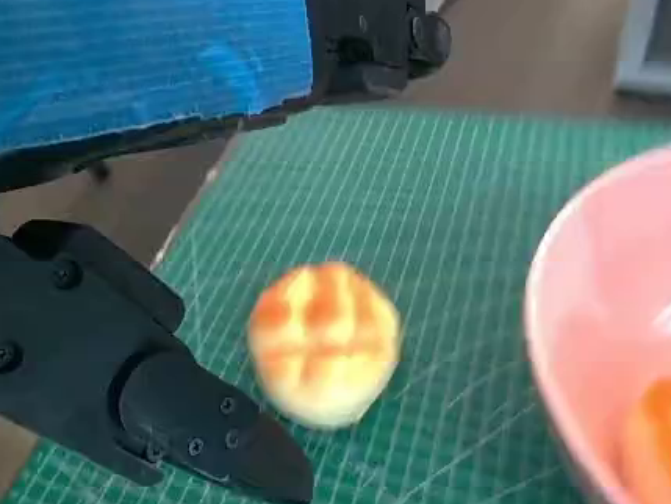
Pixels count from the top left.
How wide is the round bun at (324, 343) where the fingers would close on it? Round it. Answer in a sentence.
For the round bun at (324, 343), the width is 8 centimetres.
